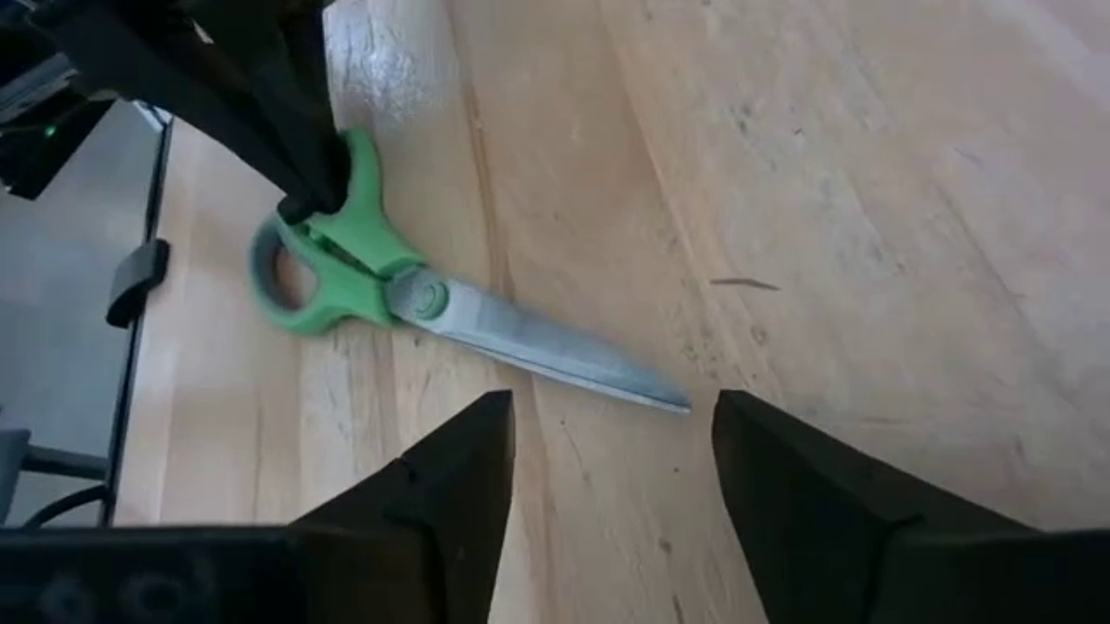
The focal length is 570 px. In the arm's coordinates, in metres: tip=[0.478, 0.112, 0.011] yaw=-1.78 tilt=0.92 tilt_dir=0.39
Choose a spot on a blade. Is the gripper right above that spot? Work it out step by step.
Blade: at (555, 356)
Where the gripper would land: (659, 424)
Error right in the picture ≈ -0.021 m
Error up in the picture ≈ 0.017 m
Picture right, in the arm's axes = (cos(yaw), sin(yaw)) = (cos(-1.78), sin(-1.78)) = (-0.208, -0.978)
Picture up, in the arm's axes = (-sin(yaw), cos(yaw)) = (0.978, -0.208)
Move = error right · picture right + error up · picture up = -0.021 · (-0.208, -0.978) + 0.017 · (0.978, -0.208) = (0.021, 0.017) m
Target = tip + move = (0.478, 0.112) + (0.021, 0.017) = (0.499, 0.129) m
Length of the move = √(0.021² + 0.017²) = 0.027 m
Lined up (within 0.02 m)? 0.027 ≥ 0.02, so no
